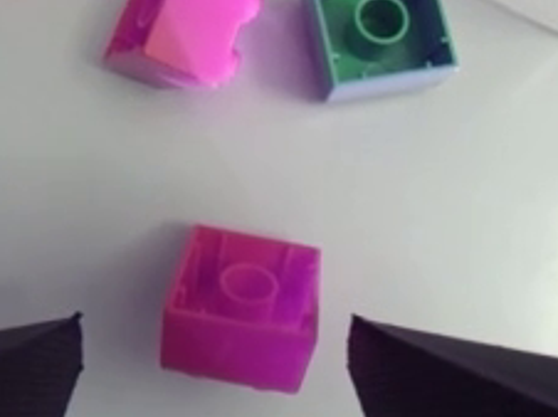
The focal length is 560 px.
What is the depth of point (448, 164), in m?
0.143
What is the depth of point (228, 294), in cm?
11.6
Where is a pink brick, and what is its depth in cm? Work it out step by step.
Location: (248, 284)
Opposite edges: (169, 295), (317, 324)
Apparent size = √((317 - 169)² + (324 - 295)²) = 151 px
Physical size ≈ 3.1 cm
Distance from the camera = focal length · physical size / apparent size = 560 · 3.1 / 151 = 11.5 cm
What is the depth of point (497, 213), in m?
0.141
